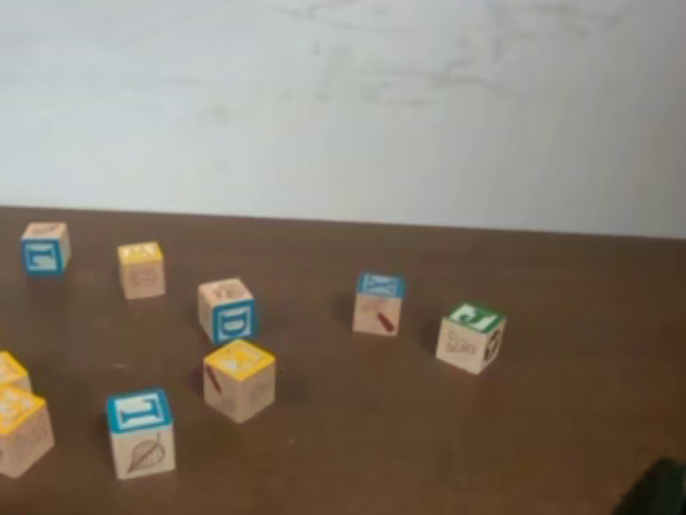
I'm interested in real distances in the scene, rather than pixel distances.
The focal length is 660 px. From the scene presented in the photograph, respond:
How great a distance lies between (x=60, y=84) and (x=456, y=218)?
1.246 feet

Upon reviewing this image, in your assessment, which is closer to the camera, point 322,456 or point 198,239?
point 322,456

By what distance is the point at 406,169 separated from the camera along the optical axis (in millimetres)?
612

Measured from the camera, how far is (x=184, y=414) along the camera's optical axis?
1.194 ft

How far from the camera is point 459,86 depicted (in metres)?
0.58

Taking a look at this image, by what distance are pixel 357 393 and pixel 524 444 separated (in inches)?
3.75

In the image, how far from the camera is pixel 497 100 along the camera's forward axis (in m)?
0.59

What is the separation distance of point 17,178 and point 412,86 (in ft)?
1.23

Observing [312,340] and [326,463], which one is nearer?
[326,463]

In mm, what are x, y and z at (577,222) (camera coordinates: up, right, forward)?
(31, 211, 642)

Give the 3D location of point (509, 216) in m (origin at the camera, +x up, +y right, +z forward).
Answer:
(0.036, 0.150, 0.636)

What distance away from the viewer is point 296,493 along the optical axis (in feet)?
1.05

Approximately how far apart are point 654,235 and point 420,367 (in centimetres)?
33.3

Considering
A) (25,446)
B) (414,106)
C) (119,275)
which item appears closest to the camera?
(25,446)

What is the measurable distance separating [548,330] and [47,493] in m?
0.34

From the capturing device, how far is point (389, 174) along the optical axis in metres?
0.61

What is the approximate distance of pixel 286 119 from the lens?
58.7cm

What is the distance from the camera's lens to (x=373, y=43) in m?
0.56

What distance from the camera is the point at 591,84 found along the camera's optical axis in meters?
0.59

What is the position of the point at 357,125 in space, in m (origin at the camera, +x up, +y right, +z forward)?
(0.115, 0.010, 0.592)

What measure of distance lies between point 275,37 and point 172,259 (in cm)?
20.4

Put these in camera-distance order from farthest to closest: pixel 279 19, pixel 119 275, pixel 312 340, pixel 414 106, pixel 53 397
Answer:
pixel 414 106, pixel 279 19, pixel 119 275, pixel 312 340, pixel 53 397

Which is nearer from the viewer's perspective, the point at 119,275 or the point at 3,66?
the point at 119,275
